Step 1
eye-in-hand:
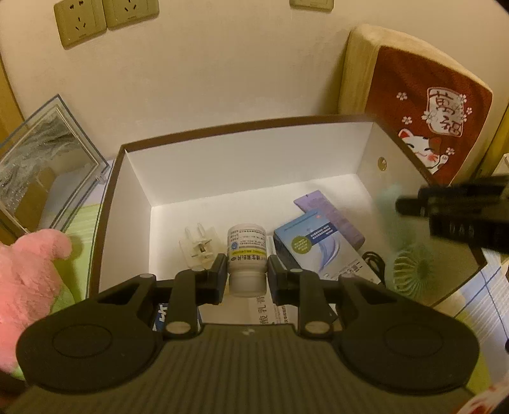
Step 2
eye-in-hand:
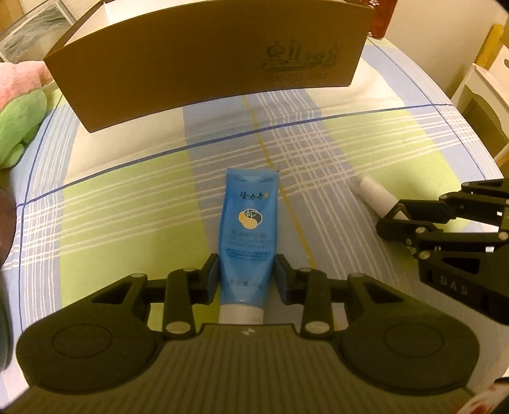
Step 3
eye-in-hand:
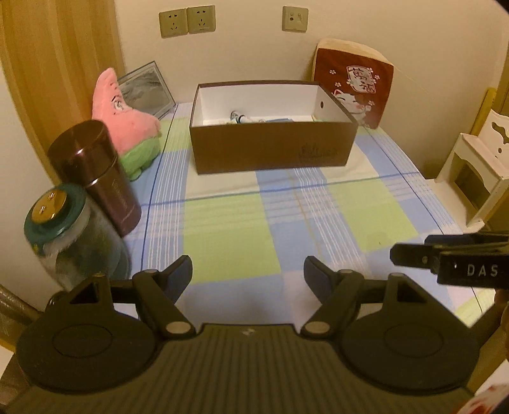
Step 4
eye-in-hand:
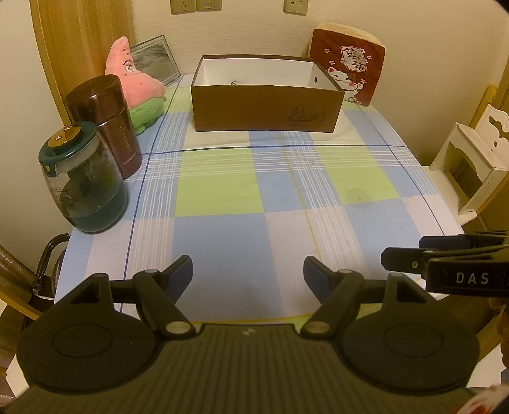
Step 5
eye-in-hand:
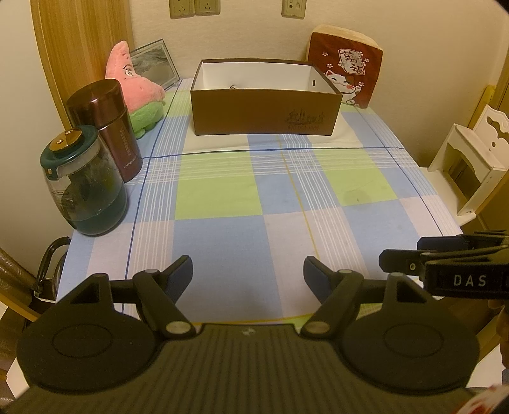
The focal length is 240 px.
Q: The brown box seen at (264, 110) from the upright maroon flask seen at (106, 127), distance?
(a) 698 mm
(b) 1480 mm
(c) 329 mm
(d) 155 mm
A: c
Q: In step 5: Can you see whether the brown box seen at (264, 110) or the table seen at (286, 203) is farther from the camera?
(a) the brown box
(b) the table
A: a
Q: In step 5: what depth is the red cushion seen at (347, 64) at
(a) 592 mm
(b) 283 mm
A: a
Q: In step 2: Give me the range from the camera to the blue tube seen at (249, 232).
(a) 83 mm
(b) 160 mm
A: b
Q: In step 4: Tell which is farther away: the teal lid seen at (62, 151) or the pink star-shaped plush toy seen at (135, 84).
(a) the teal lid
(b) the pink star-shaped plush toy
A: b
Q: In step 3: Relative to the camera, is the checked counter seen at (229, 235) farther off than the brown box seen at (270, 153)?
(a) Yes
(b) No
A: b
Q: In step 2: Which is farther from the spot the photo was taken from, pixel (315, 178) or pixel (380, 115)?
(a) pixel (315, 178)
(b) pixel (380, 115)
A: b
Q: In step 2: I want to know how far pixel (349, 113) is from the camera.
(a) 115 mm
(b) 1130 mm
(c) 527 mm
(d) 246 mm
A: d
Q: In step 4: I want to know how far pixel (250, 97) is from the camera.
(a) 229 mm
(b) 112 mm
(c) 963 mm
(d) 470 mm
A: d
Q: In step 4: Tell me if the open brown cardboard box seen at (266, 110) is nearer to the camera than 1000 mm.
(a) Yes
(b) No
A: a
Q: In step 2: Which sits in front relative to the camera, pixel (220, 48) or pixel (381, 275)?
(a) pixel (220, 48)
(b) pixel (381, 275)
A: b
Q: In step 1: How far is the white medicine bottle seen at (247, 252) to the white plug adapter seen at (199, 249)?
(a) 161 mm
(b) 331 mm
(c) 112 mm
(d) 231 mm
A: c
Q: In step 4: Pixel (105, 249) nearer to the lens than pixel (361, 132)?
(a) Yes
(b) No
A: a
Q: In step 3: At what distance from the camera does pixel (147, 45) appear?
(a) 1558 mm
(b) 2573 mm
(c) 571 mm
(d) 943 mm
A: c
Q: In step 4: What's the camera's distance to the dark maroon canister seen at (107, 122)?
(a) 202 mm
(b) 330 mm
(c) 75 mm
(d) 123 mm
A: b
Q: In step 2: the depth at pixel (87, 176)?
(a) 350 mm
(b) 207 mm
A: b
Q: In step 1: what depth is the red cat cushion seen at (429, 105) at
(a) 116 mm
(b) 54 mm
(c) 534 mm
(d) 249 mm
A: d
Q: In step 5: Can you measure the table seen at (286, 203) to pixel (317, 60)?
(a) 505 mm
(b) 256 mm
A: a
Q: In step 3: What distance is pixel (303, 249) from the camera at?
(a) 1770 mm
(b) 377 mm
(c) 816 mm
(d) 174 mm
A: b
